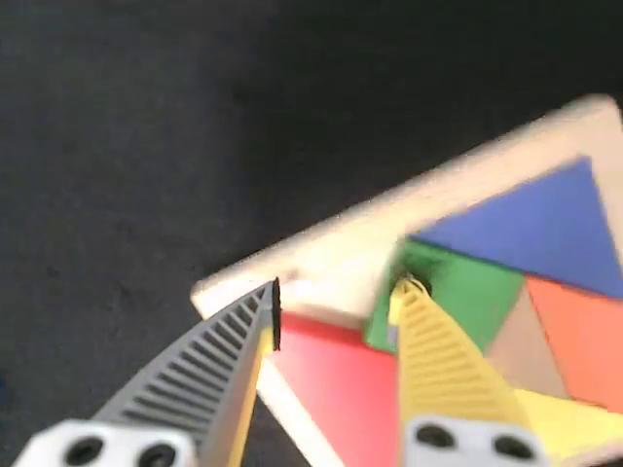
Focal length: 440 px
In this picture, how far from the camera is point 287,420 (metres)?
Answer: 0.139 metres
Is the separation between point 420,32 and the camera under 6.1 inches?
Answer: yes
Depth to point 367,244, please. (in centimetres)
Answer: 11.9 centimetres
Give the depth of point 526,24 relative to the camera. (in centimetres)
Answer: 9.7 centimetres
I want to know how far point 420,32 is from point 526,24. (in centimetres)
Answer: 2.3 centimetres
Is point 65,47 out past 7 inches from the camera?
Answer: no
